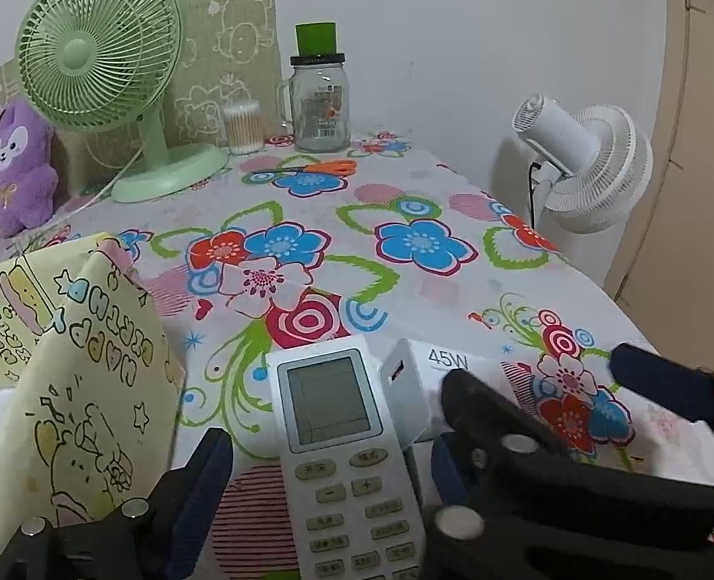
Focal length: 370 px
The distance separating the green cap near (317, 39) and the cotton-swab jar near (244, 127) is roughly 17 centimetres.
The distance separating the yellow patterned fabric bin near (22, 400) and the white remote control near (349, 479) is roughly 11 centimetres.
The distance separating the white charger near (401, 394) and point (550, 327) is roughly 14 centimetres.
